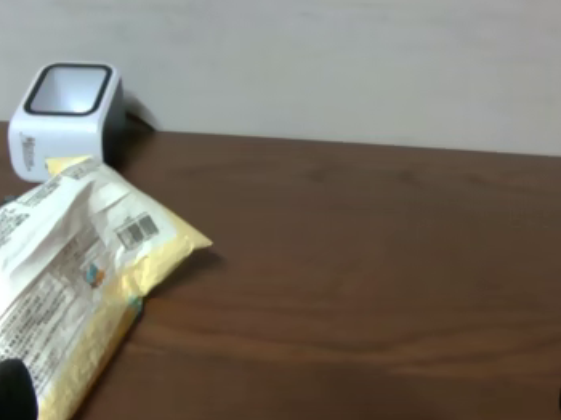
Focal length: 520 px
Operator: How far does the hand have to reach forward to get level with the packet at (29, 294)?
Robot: 158 mm
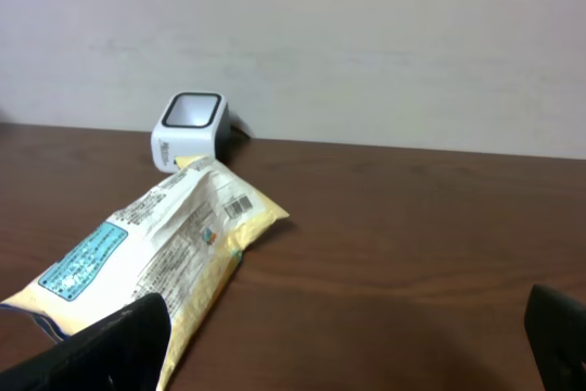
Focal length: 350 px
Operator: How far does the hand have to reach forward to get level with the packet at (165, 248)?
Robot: 158 mm
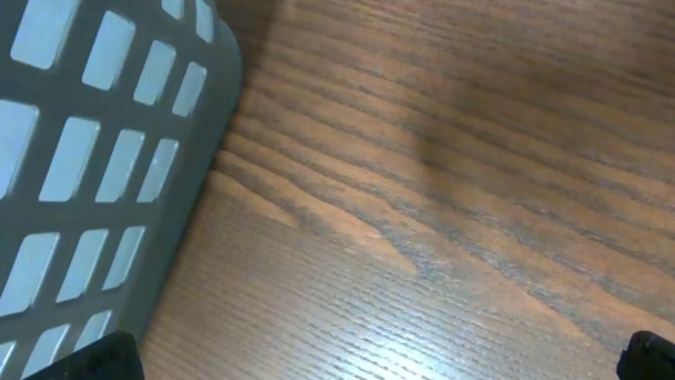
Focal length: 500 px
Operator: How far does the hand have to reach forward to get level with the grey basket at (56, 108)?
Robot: 51 mm
